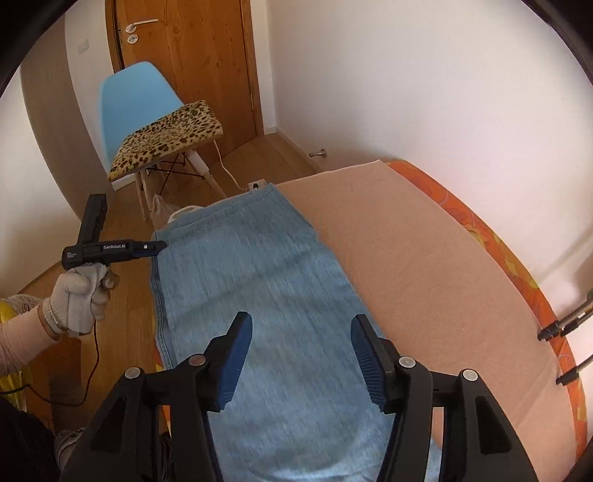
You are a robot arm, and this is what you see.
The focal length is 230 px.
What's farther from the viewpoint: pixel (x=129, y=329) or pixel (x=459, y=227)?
pixel (x=129, y=329)
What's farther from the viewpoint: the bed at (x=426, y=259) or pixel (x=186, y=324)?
the bed at (x=426, y=259)
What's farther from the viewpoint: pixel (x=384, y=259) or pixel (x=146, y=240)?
pixel (x=146, y=240)
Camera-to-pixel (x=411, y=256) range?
approximately 32.7 cm
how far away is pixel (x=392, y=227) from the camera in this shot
approximately 36.7 cm
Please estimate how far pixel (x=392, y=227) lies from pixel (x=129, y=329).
approximately 86.7 cm
